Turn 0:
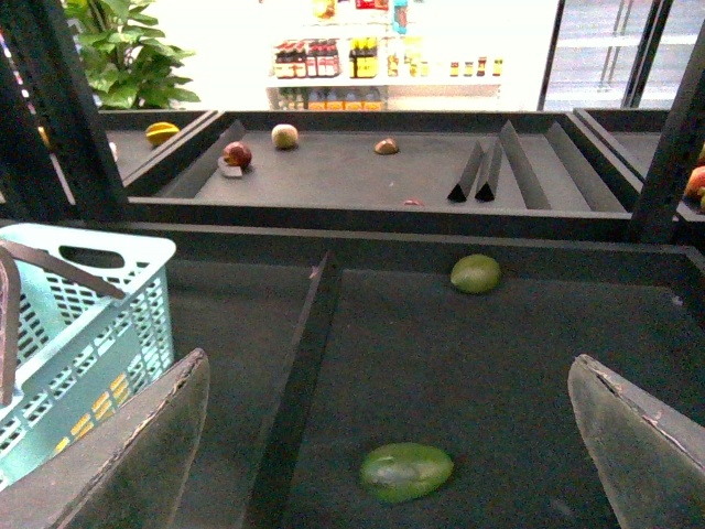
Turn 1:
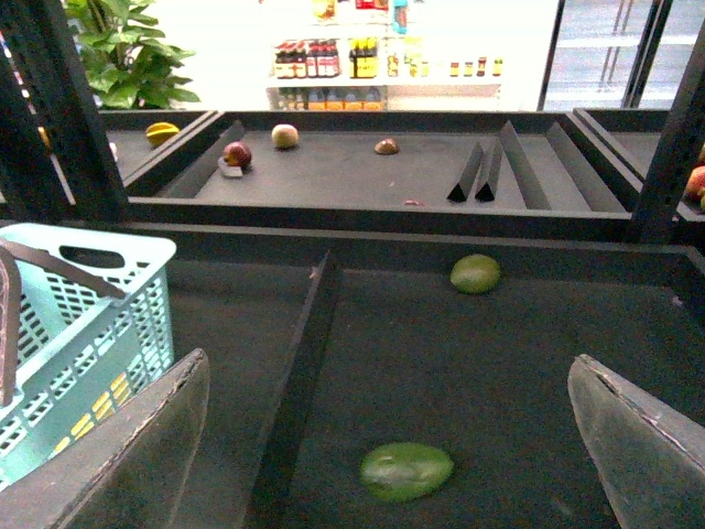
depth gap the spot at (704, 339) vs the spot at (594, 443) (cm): 57.8
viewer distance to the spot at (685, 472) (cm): 6.9
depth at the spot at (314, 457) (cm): 52.1
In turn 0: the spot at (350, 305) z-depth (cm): 76.5
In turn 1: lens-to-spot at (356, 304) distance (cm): 77.9
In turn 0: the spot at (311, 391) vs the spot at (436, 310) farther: spot at (436, 310)
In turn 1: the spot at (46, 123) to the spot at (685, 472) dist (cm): 101.4
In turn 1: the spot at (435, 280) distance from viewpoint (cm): 80.9
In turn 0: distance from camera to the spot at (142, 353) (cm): 53.3
